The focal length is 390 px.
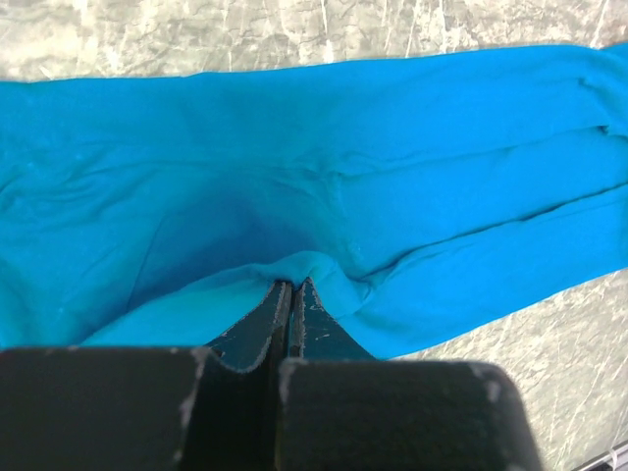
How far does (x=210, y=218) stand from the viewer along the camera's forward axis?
242mm

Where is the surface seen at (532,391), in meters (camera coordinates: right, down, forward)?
(0.264, 0.184, 0.456)

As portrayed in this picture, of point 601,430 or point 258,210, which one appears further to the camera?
point 601,430

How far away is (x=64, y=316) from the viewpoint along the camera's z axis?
0.224 m

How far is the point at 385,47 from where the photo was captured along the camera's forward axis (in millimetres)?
268

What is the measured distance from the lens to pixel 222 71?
228mm

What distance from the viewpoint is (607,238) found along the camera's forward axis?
0.435m

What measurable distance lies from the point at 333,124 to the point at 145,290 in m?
0.162

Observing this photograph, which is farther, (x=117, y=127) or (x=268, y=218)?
(x=268, y=218)

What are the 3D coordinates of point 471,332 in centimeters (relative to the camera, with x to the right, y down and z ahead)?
(15.9, 9.4, 38.3)

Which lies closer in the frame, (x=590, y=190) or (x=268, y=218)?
(x=268, y=218)

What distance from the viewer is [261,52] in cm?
23.5

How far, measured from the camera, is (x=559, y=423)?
0.503 metres

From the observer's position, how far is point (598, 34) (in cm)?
35.2

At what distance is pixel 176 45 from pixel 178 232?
10.7 cm

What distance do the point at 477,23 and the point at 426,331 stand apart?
0.259 metres

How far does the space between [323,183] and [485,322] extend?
233 millimetres
